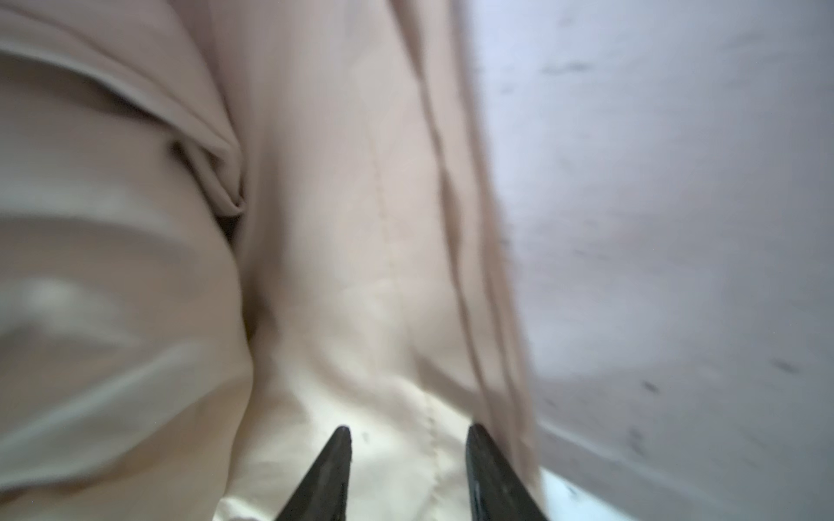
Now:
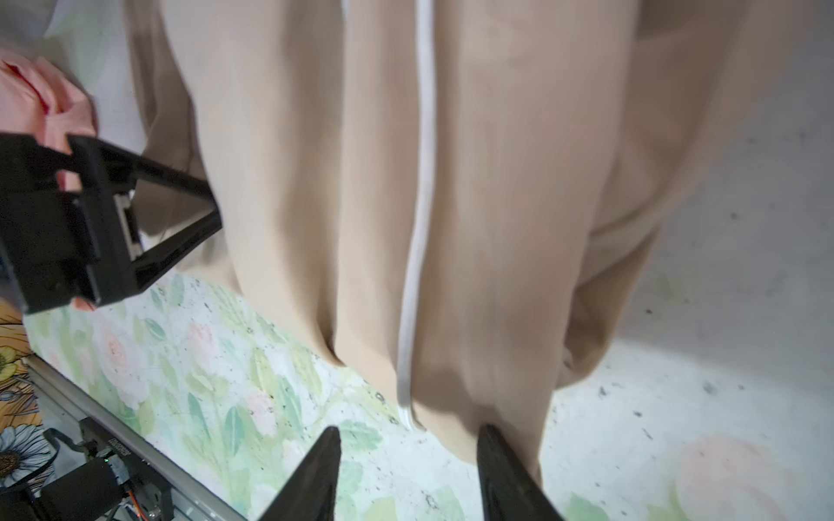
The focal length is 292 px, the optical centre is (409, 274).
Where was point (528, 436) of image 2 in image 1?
moved
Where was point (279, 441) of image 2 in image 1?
out of view
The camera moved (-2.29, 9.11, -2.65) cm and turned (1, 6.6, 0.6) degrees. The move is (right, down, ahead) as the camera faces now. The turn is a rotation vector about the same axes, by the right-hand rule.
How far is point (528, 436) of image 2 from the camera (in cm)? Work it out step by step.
Match in image 1: it moved, so can't triangulate
Depth by eye ≈ 8.8 cm
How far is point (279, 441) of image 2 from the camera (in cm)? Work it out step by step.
Match in image 1: out of view, so can't triangulate
Depth by eye ≈ 23.3 cm
